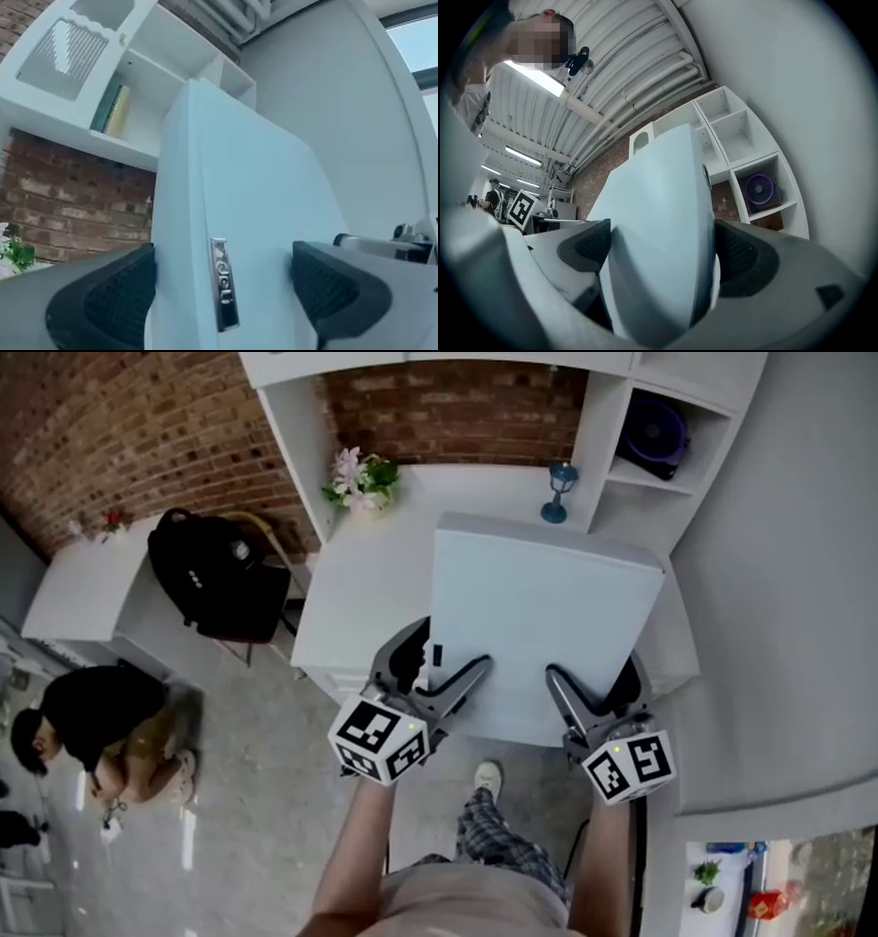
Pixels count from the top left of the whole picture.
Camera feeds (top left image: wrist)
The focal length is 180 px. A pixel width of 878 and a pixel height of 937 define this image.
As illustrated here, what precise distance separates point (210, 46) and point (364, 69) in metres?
0.842

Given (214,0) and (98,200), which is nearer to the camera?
(98,200)

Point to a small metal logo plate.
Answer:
(222, 285)

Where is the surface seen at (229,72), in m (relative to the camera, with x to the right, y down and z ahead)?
(0.058, -0.592, 0.923)

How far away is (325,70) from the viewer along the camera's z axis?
86.2 centimetres

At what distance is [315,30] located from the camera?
3.082ft

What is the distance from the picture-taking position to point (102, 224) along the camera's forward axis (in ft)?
2.243

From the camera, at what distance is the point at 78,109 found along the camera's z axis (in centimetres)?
38.1

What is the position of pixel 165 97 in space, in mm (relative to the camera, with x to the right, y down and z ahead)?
(-243, -347, 740)

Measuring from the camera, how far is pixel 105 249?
26.76 inches

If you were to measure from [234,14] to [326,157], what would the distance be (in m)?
1.230

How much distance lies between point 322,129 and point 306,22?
971mm

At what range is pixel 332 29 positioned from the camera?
840mm

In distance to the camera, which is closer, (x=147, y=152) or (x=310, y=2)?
(x=147, y=152)

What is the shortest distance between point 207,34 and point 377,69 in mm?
1285

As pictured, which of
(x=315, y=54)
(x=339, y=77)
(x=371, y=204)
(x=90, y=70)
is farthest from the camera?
(x=315, y=54)

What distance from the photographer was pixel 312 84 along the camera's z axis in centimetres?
91.6

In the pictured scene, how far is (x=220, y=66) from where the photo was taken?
791 mm
